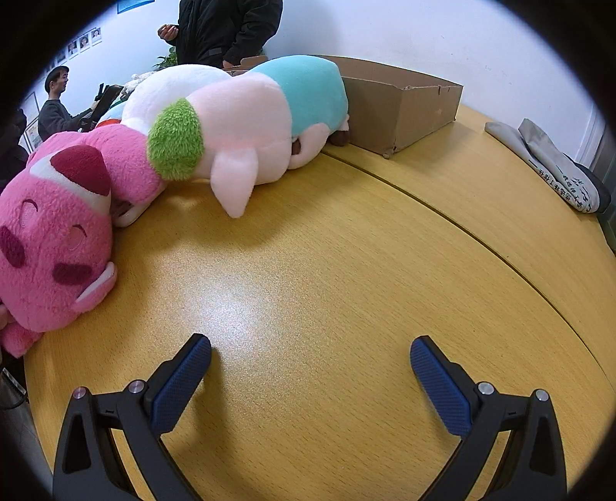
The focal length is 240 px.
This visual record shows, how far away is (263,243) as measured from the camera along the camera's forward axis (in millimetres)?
161

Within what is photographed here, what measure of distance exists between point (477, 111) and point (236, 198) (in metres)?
0.89

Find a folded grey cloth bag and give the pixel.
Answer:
(551,170)

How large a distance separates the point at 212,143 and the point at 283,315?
116 mm

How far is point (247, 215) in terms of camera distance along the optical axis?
178 mm

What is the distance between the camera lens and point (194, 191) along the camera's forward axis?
203 mm

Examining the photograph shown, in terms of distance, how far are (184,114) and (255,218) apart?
0.10 metres

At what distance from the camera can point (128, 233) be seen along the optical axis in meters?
0.17

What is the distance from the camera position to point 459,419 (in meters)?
0.06

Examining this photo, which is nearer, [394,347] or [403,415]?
[403,415]

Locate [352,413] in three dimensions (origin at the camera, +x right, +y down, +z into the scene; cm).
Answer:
(2.1, 7.1, 9.7)

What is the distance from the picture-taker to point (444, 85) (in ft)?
0.95

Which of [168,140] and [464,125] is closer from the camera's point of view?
[168,140]

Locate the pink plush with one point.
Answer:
(58, 239)

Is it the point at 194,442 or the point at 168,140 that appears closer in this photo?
the point at 194,442

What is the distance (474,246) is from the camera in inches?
6.30

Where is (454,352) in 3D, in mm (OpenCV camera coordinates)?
(85, 50, 112)

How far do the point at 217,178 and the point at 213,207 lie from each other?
5.4cm

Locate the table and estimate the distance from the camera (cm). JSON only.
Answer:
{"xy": [327, 270], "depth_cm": 14.7}

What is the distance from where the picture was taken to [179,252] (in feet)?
0.52
